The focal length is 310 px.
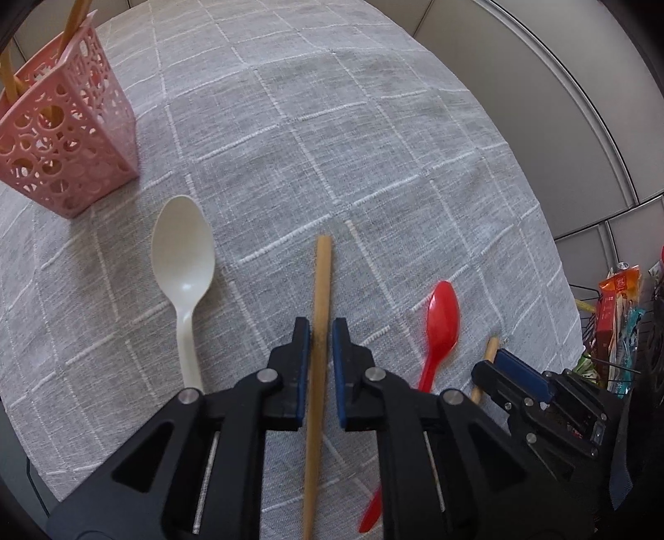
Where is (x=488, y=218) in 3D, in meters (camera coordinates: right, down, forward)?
(0.128, -0.032, 0.163)

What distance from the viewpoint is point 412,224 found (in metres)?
0.15

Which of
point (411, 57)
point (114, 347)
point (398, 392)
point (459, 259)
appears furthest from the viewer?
point (411, 57)

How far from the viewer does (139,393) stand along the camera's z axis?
101 mm

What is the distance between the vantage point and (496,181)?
173mm

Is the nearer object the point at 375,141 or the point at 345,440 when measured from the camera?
the point at 345,440

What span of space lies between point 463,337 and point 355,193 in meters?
0.11

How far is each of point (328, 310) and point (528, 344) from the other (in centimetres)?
17.1

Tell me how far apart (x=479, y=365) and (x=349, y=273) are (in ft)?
0.34

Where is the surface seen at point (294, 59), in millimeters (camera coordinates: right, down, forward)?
(-21, -166, 163)

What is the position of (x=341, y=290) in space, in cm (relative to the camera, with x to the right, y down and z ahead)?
(1.1, 1.5, 13.3)

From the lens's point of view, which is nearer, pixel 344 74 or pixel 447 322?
pixel 447 322

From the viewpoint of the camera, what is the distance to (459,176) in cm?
16.3

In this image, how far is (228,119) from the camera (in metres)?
0.14

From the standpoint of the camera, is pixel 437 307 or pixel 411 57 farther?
pixel 411 57

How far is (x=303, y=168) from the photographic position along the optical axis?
143 millimetres

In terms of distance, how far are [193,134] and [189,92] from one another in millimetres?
48

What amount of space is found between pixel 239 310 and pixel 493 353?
0.16m

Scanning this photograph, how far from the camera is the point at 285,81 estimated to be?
0.16 metres

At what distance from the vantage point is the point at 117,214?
11.7cm

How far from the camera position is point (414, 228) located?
0.487 feet

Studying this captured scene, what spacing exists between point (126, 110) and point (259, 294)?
0.511ft

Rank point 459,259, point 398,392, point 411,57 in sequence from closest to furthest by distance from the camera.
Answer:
1. point 398,392
2. point 459,259
3. point 411,57
